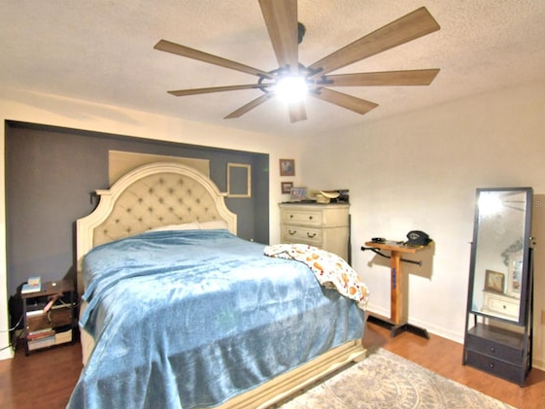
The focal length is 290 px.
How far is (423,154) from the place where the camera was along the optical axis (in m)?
3.00

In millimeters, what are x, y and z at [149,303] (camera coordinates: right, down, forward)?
(-599, 480, 1378)

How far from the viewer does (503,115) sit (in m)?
2.49

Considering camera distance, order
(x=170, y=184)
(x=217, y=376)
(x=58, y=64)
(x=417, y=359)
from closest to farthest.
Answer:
(x=217, y=376)
(x=58, y=64)
(x=417, y=359)
(x=170, y=184)

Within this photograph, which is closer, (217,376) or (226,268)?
(217,376)

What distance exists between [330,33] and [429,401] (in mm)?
2292

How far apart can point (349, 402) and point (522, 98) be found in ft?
8.59

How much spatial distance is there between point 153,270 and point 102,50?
4.47 feet

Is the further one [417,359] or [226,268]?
[417,359]

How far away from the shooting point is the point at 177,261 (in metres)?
2.08

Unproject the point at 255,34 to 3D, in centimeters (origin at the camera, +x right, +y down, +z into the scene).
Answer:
(-10, -91, 155)

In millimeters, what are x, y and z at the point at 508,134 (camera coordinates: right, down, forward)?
(1926, -572, 2470)

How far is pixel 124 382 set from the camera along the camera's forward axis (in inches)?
48.7

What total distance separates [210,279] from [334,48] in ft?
5.01

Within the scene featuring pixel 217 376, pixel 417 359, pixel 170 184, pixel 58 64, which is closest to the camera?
pixel 217 376

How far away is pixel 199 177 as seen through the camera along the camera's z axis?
3.55m

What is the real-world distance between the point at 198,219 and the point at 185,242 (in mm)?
672

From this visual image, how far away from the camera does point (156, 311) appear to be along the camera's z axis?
4.50 ft

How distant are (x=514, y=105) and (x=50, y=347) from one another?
4.35m

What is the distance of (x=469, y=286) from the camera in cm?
250

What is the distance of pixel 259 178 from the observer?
4.16m

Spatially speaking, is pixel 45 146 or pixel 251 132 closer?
pixel 45 146

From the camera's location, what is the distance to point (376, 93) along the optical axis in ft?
8.27
